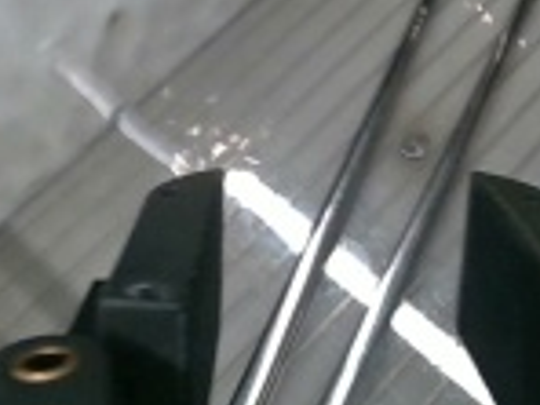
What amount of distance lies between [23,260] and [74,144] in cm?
3.7

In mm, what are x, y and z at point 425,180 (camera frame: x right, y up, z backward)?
(42, 6, -214)

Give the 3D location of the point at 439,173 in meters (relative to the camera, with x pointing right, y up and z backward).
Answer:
(0.046, 0.008, -0.215)

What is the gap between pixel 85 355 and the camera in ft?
0.228

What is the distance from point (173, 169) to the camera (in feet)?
0.744

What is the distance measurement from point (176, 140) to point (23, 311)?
6.4 cm

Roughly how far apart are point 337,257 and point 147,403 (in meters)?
0.136

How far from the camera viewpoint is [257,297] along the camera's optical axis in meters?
0.205

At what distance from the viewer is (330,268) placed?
20.6 centimetres

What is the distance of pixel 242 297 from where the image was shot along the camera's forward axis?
206 millimetres

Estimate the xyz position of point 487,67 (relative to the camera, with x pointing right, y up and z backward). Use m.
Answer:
(0.063, 0.039, -0.230)

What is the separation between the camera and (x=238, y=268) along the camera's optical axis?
0.688 feet

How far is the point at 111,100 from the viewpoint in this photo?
23.2 cm

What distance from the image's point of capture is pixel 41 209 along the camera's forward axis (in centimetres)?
22.7

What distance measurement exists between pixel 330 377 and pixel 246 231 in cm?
4.6

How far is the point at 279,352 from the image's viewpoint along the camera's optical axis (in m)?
0.197
